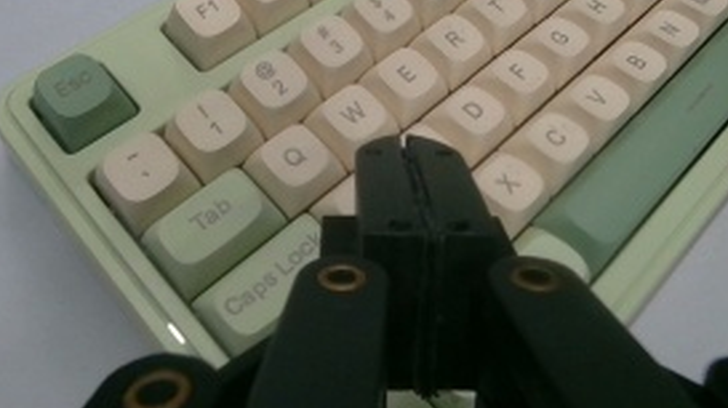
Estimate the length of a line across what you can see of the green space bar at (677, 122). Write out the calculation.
Actual size ≈ 1.6 cm
Edges: (654, 100), (702, 146)
Size in the image = √((702 − 654)² + (146 − 100)²) = 66 px
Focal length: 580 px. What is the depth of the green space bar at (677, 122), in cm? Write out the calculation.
Distance = focal length × actual size / size in the image = 580 × 1.6 / 66 = 14.1 cm
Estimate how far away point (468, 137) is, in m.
0.142
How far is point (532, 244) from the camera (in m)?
0.131
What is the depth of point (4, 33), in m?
0.193
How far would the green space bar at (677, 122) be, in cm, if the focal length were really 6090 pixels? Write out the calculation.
Distance = focal length × actual size / size in the image = 6090 × 1.6 / 66 = 147.6 cm
